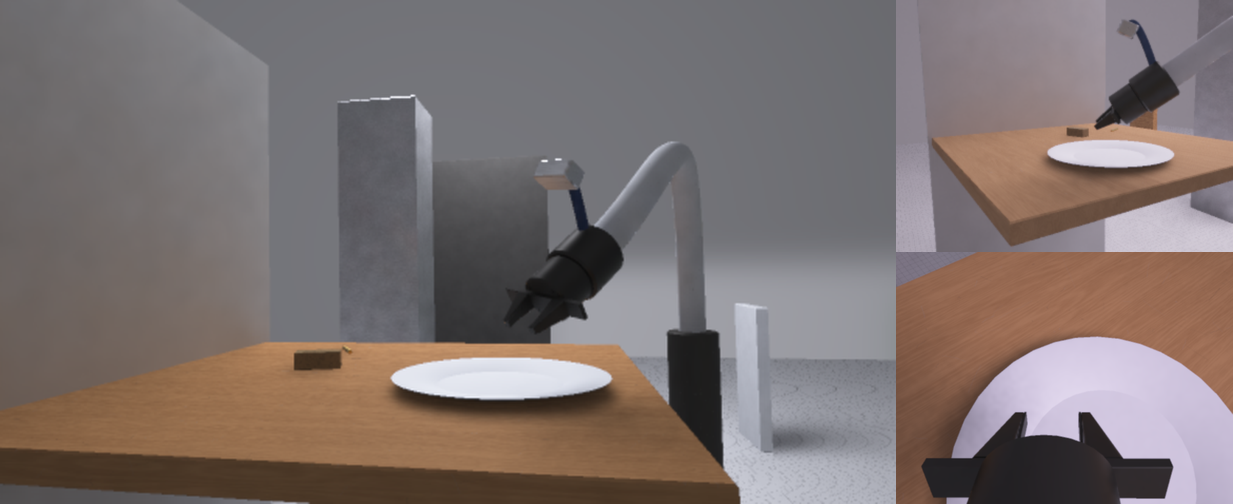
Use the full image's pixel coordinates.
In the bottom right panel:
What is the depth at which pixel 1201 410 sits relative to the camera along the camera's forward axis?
25.5 centimetres

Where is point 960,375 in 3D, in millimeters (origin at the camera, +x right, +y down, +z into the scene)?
(-99, -3, 254)

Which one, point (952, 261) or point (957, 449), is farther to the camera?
point (952, 261)

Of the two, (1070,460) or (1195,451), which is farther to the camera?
(1195,451)

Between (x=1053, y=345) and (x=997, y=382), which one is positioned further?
(x=1053, y=345)

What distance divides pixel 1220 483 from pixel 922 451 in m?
0.254

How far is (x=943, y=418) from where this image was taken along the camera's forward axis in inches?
9.23

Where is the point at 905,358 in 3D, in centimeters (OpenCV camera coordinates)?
(-15.2, -1.9, 25.5)

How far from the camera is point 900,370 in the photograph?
24.9 cm

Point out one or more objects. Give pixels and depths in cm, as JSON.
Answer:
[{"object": "plate", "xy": [1123, 404], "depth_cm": 25.7}]

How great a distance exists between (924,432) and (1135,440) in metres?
0.185

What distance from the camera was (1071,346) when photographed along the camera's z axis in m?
0.267

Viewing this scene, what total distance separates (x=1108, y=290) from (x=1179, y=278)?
103 mm

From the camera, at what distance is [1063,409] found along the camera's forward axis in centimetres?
24.7

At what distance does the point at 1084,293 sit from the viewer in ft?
1.044

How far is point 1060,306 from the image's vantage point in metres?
0.305

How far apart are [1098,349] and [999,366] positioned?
10.1cm

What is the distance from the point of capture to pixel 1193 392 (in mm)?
262
